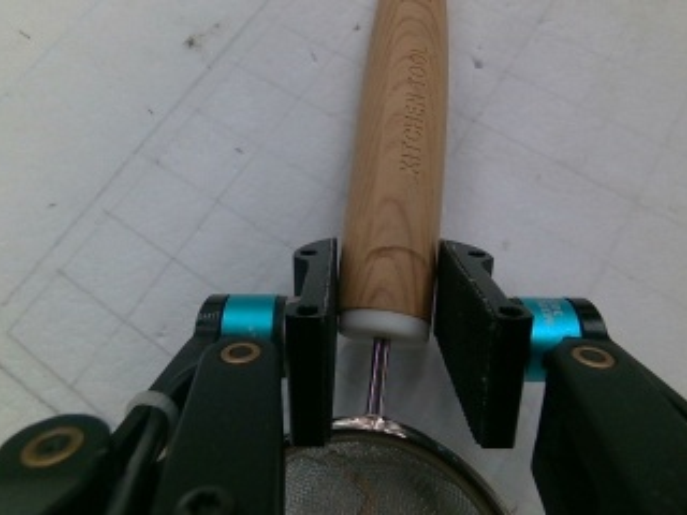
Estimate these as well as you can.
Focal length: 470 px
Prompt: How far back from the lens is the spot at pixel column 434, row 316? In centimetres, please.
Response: The spot at pixel column 434, row 316 sits about 9.5 cm away.

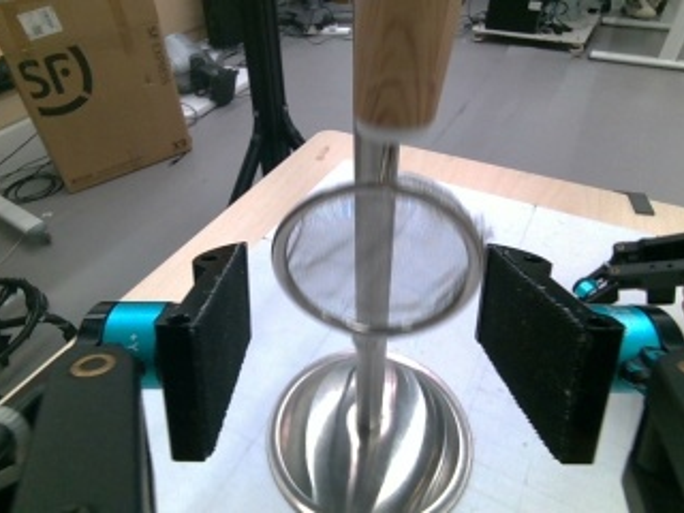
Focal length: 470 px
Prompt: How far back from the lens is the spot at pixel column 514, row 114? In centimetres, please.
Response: The spot at pixel column 514, row 114 sits about 223.0 cm away.

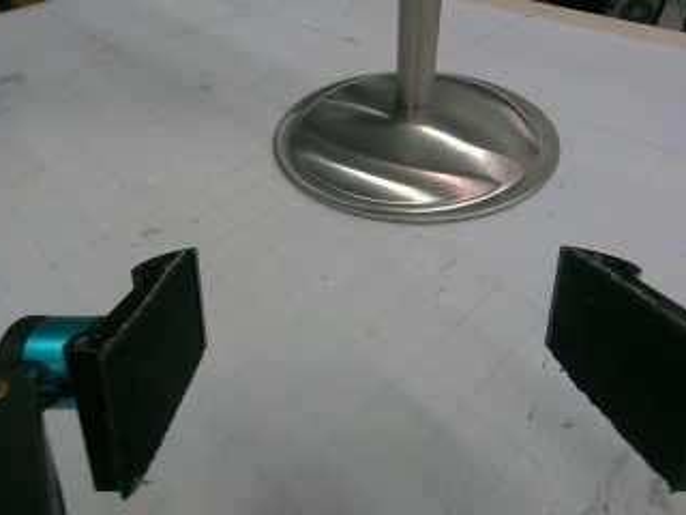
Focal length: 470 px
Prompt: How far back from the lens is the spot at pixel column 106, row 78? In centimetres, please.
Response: The spot at pixel column 106, row 78 sits about 32.9 cm away.

